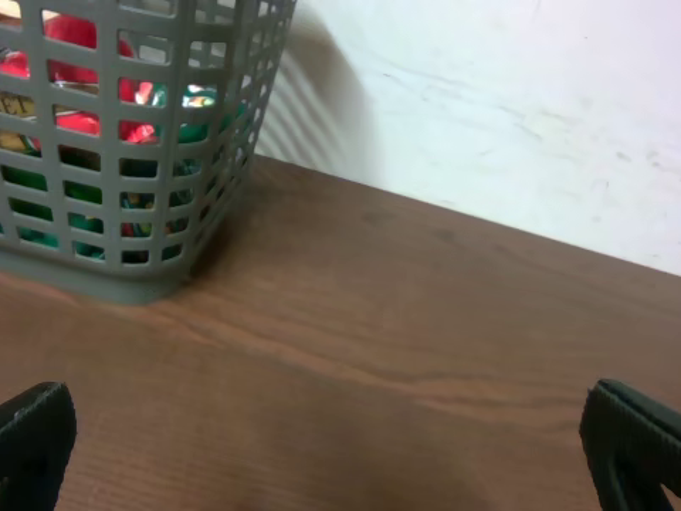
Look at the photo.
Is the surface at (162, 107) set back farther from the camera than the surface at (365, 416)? no
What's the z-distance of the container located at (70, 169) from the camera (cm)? about 25.6 centimeters
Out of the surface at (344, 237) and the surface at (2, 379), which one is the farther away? the surface at (344, 237)
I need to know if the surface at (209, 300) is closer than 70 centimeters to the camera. yes
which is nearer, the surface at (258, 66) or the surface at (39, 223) the surface at (39, 223)
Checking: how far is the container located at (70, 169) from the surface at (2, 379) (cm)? about 12.9 centimeters
